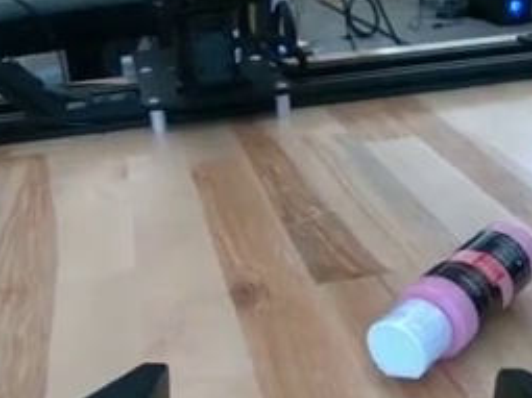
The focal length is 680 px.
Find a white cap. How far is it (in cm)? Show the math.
Location: (409, 338)
Endpoints: (379, 368), (438, 309)
Apparent span = √((438 - 379)² + (368 - 309)²) = 83 px
Actual span ≈ 3.3 cm
Depth = focal length × actual span / apparent span = 680 × 3.3 / 83 = 27.0 cm
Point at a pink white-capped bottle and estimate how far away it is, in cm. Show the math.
Location: (470, 286)
Endpoints: (432, 271), (477, 328)
Apparent span = √((477 - 432)² + (328 - 271)²) = 73 px
Actual span ≈ 2.9 cm
Depth = focal length × actual span / apparent span = 680 × 2.9 / 73 = 27.0 cm
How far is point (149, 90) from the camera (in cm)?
57.4
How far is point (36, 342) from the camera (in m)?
0.32
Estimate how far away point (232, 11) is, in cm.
56.2
